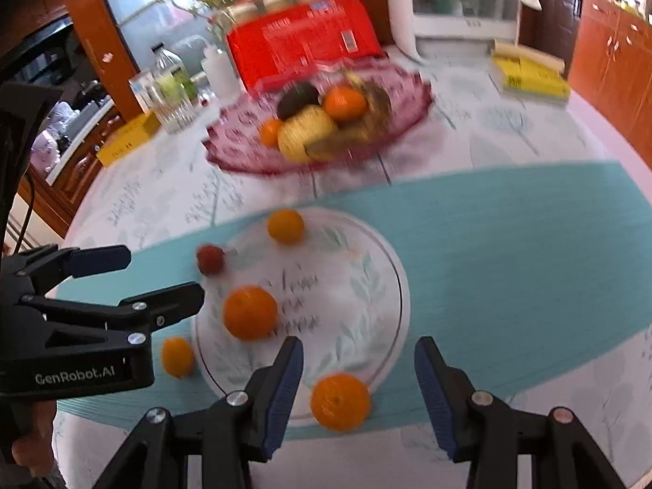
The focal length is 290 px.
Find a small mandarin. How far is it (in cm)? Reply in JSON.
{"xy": [285, 226], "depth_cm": 25.2}
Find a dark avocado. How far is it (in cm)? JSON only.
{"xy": [304, 95], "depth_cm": 29.6}
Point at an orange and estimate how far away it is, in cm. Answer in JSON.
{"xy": [340, 399], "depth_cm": 16.5}
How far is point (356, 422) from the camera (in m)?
0.17
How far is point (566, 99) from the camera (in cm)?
33.9
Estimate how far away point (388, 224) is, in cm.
26.9
